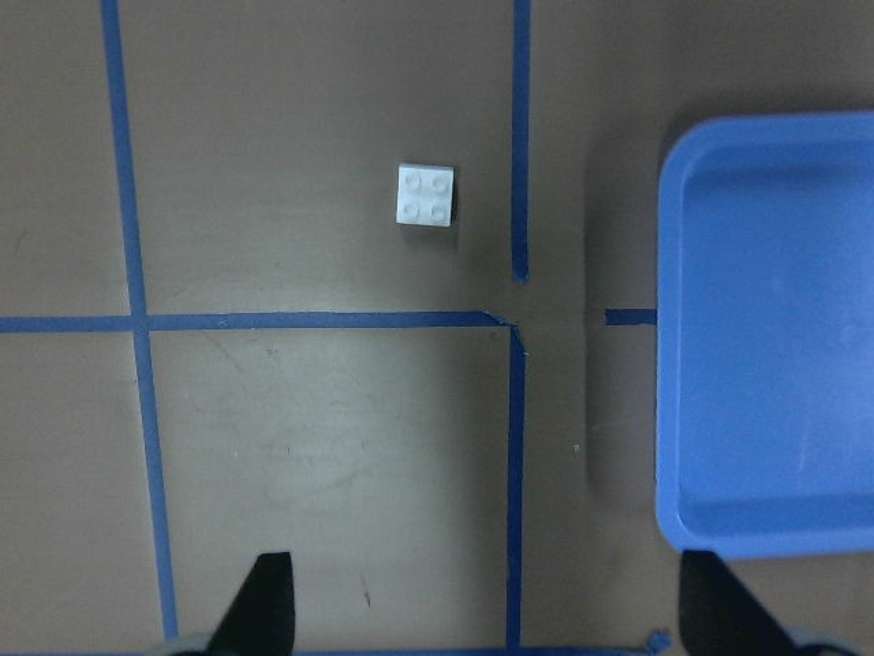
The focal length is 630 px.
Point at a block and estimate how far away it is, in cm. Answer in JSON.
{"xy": [424, 185], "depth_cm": 37.3}
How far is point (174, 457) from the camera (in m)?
0.42
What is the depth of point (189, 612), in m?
0.44
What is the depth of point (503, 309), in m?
0.40
